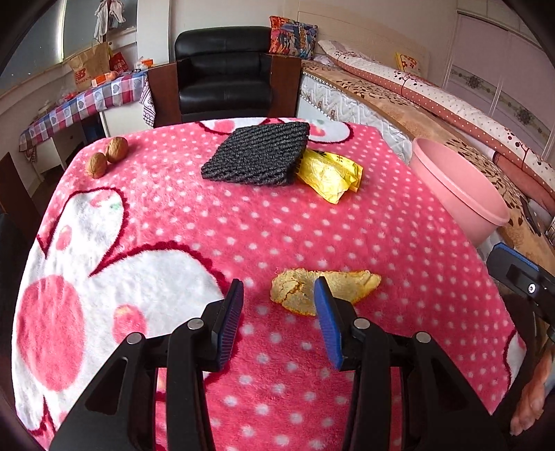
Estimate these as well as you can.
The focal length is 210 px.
The 3D distance between the surface at column 190, row 264 and the surface at column 161, row 365 comes to 8.9 centimeters.
In this photo, of the surface at column 190, row 264 and the surface at column 271, row 62, the one closer to the camera is the surface at column 190, row 264.
The distance from the camera to the surface at column 264, row 270 is 14.9 centimeters.
The surface at column 161, row 365 lies at roughly 6.1 centimeters from the camera.
The surface at column 319, row 60 is at a depth of 125.4 centimeters.
Relative to the camera, the surface at column 340, row 360 sits at a depth of 6.4 centimeters.
